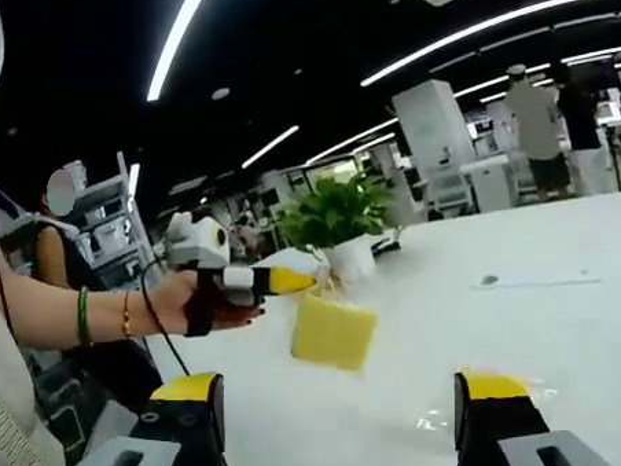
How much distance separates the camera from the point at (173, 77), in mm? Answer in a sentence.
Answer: Measured from the camera, the point at (173, 77) is 2613 millimeters away.
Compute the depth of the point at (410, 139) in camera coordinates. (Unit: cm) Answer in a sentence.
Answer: The point at (410, 139) has a depth from the camera of 534 centimeters.
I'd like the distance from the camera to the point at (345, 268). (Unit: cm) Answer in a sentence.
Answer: The estimated depth of the point at (345, 268) from the camera is 88 centimeters.
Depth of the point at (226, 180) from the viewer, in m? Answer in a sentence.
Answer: In this image, the depth of the point at (226, 180) is roughly 5.89 meters.
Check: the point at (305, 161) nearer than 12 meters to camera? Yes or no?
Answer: Yes
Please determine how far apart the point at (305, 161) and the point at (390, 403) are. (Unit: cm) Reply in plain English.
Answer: Straight-line distance, the point at (305, 161) to the point at (390, 403): 607 centimeters.
